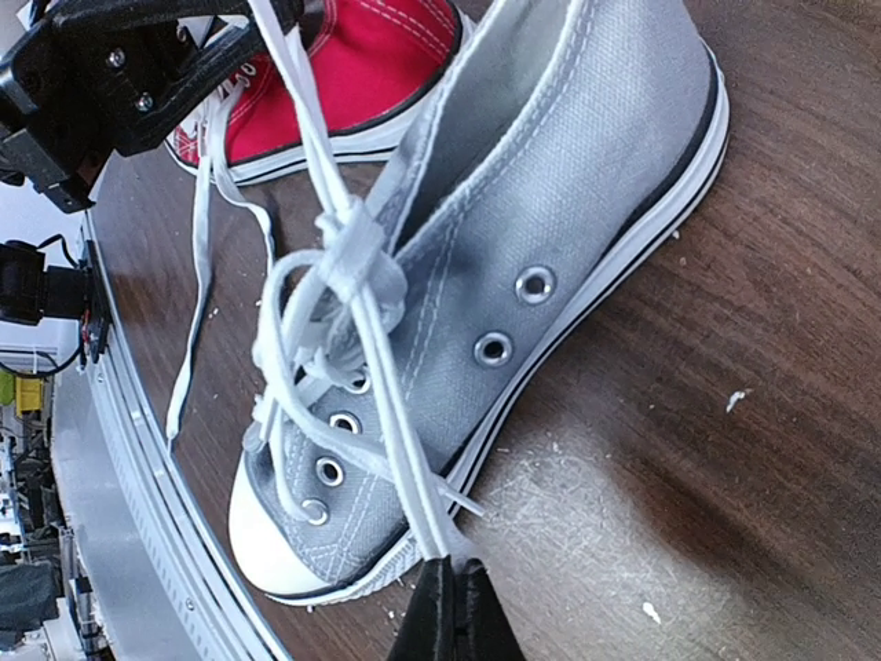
1. If the grey shoe located at (x=570, y=138) stays put and the red sneaker located at (x=380, y=54) is nudged sideways toward it, is the red sneaker located at (x=380, y=54) nudged left or right?
right
2. If the grey shoe located at (x=570, y=138) were picked up and set down right beside the red sneaker located at (x=380, y=54), would it have moved mostly away from the camera or toward the camera?
away from the camera
3. If the image's left-right axis were kept as is, which side of the red sneaker located at (x=380, y=54) would the grey shoe located at (x=570, y=138) be on: right or left?
right
